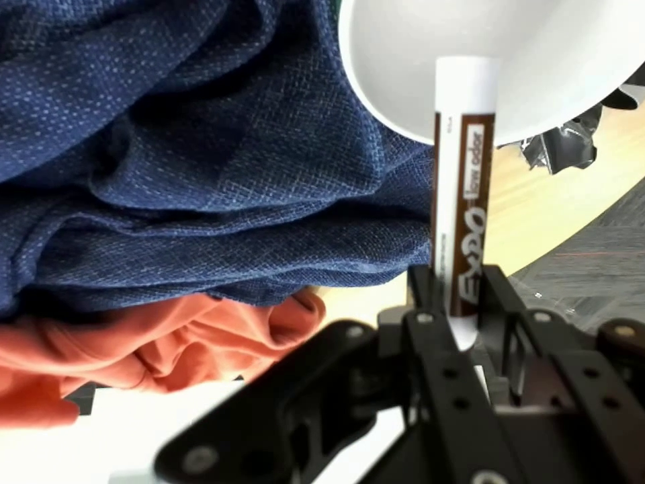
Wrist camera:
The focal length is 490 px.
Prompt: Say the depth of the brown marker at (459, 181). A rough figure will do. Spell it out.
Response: fourteen centimetres

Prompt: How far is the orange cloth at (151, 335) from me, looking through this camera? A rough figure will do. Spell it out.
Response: thirty-seven centimetres

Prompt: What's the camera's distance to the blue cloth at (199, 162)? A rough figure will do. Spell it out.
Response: twenty-four centimetres

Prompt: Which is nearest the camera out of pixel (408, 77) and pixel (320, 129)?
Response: pixel (408, 77)

